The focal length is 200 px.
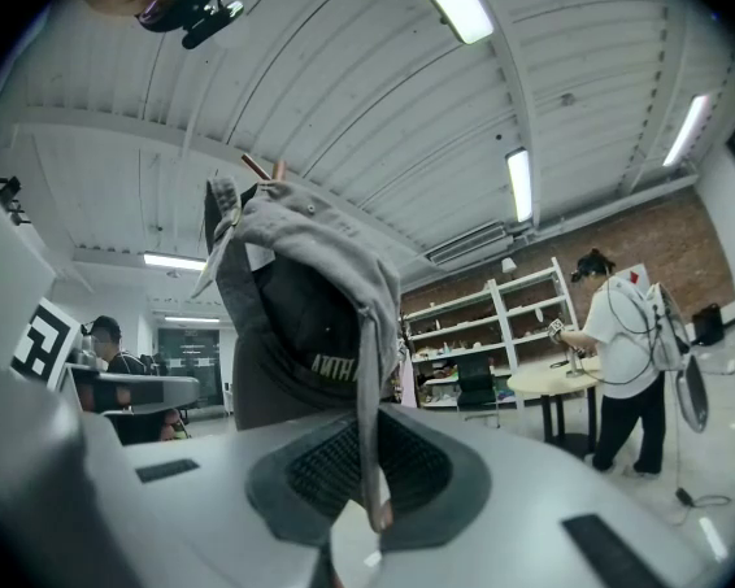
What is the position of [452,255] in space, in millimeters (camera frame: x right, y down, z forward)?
(1419, -664, 3097)

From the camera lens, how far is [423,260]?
3.26 m

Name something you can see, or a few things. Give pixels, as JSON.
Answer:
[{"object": "cap", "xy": [300, 313]}]

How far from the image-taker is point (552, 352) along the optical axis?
2.05 metres

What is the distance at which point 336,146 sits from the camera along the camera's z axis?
1409 mm

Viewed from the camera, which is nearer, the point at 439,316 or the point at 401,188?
the point at 401,188

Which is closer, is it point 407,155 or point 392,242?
point 407,155

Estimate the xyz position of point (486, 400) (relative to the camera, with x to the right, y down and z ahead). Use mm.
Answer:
(1454, 1299, 1977)

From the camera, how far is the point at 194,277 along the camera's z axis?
2.63 meters

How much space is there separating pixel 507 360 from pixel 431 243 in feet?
7.18

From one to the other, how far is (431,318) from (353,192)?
8.124ft

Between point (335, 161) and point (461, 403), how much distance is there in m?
3.02

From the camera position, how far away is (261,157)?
1346 millimetres

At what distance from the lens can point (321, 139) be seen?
1.33 m

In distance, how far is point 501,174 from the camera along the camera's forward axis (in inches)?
70.72

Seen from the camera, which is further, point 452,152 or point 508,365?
point 508,365

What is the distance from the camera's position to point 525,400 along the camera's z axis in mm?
2053

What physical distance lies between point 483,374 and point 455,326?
98.0 centimetres
